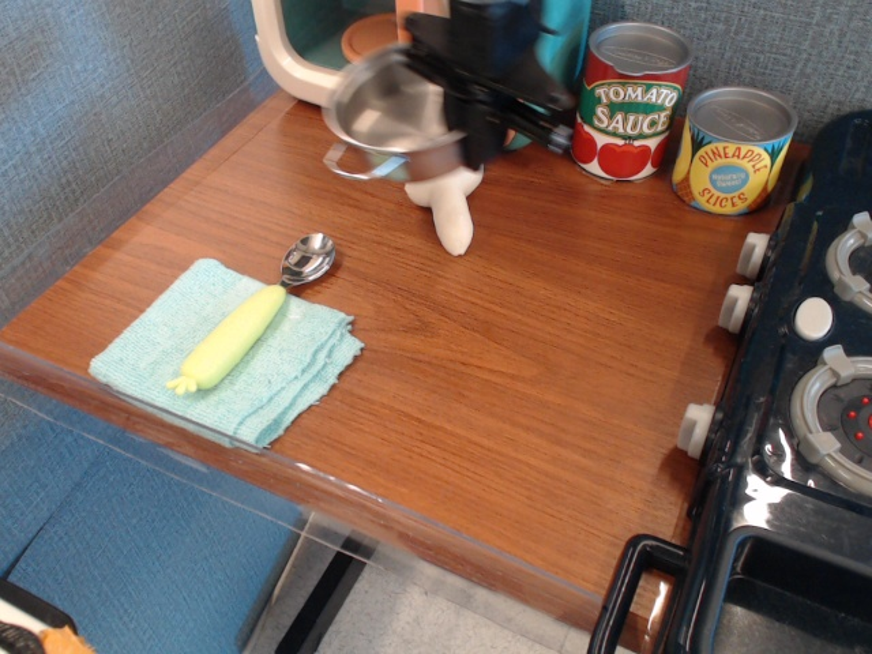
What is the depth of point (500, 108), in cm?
41.1
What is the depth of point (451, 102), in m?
0.427
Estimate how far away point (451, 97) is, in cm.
42.4
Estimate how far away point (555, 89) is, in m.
0.395
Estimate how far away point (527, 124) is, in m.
0.412
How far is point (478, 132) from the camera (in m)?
0.428
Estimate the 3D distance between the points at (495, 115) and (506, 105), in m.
0.008
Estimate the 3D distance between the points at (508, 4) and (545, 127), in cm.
6.4
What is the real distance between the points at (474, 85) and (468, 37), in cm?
3.8
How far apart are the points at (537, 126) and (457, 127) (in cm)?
5.0
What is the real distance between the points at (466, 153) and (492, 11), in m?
0.105
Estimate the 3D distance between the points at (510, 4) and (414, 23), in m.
0.076
